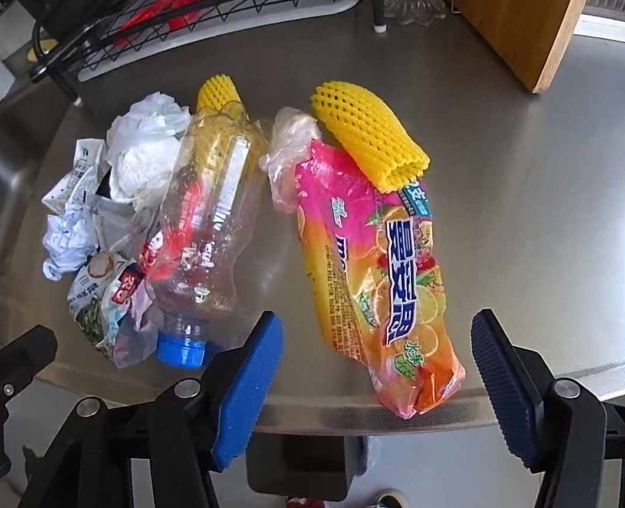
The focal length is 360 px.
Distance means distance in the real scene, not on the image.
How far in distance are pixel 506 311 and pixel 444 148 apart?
0.401 ft

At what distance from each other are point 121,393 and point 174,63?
1.119 ft

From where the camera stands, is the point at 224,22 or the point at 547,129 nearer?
the point at 547,129

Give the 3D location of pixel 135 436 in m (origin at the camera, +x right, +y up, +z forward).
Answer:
(-0.043, -0.042, 0.070)

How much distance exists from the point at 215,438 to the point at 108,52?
0.46 meters

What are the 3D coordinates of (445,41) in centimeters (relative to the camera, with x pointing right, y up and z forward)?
(11.8, 19.8, 27.9)

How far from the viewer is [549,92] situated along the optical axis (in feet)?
0.77

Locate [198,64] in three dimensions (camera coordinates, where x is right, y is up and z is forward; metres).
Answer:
(-0.132, 0.201, 0.344)

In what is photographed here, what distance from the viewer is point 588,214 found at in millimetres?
194

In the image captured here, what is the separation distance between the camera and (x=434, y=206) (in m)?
0.22

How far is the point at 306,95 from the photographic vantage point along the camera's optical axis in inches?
11.23

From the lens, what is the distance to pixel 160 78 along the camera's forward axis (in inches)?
13.88

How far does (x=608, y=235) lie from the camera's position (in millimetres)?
185

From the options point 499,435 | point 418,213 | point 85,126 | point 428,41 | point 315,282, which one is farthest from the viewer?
point 499,435

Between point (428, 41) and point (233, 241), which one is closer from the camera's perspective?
point (233, 241)

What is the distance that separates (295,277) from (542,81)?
24.0 centimetres

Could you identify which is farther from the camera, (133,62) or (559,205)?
(133,62)

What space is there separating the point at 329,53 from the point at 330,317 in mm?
249

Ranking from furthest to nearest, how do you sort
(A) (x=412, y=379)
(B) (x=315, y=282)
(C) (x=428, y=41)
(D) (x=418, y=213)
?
(C) (x=428, y=41) → (D) (x=418, y=213) → (B) (x=315, y=282) → (A) (x=412, y=379)

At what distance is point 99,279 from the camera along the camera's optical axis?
0.830ft

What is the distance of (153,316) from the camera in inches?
8.24

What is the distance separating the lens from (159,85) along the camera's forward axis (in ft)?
1.14

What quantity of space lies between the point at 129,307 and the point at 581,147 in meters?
0.33
